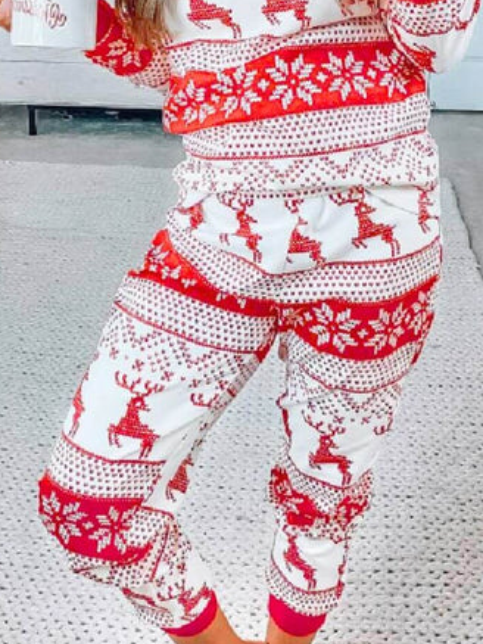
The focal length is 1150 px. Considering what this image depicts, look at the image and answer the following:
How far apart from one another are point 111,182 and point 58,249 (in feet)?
2.20

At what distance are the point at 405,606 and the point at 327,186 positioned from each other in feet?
2.76

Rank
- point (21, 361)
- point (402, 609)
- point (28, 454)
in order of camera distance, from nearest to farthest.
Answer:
1. point (402, 609)
2. point (28, 454)
3. point (21, 361)

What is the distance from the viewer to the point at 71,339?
2.53 meters

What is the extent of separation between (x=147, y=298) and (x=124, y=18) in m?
0.27

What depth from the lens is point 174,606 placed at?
1.20m

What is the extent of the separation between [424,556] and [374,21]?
3.26ft

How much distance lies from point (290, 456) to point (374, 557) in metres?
0.64

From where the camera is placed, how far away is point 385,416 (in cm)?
115

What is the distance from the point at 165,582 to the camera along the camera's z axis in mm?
1170

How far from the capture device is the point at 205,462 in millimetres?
2034

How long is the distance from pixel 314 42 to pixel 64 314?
1750 mm

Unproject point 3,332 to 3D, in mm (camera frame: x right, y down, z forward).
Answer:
(-531, 23, 2573)

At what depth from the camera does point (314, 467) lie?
116 cm

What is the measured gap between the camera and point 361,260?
3.42ft

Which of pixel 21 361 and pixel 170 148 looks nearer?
pixel 21 361

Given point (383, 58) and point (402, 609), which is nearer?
point (383, 58)

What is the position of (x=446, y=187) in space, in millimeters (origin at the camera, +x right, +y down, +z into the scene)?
(655, -427, 3661)

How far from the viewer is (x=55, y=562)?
1.74m

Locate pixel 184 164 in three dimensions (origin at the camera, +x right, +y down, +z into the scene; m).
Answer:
(-0.05, -0.15, 1.11)

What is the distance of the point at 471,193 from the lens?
3.66 m

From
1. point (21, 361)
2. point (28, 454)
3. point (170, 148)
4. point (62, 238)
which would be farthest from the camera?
point (170, 148)

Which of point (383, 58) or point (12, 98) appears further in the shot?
point (12, 98)
